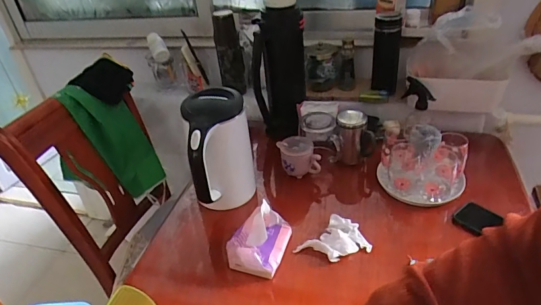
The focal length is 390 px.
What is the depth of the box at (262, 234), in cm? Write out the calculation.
Opposite edges: (276, 212), (231, 269)
Actual span ≈ 14.2 cm
Span in pixels = √((276 - 231)² + (269 - 212)²) = 73 px
Depth = focal length × actual span / span in pixels = 390 × 14.2 / 73 = 75.9 cm
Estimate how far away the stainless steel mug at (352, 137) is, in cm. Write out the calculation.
Opposite edges: (351, 109), (351, 165)
Actual span ≈ 14.2 cm
Span in pixels = 165 - 109 = 56 px
Depth = focal length × actual span / span in pixels = 390 × 14.2 / 56 = 98.9 cm
